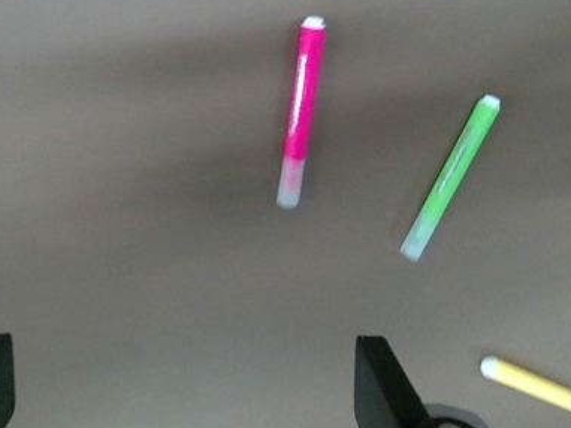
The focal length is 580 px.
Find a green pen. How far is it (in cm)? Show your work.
Location: (485, 111)
Edge pixels: (407, 257), (493, 96)
Size in the image = √((493 − 407)² + (257 − 96)²) = 183 px
True size ≈ 13.6 cm
Distance = focal length × true size ÷ size in the image = 580 × 13.6 ÷ 183 = 43.1 cm
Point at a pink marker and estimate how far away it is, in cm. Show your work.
Location: (313, 29)
Edge pixels: (286, 207), (315, 17)
Size in the image = √((315 − 286)² + (207 − 17)²) = 192 px
True size ≈ 13.7 cm
Distance = focal length × true size ÷ size in the image = 580 × 13.7 ÷ 192 = 41.4 cm
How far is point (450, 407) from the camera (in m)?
0.50
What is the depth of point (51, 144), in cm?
39.1
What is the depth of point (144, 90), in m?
0.39
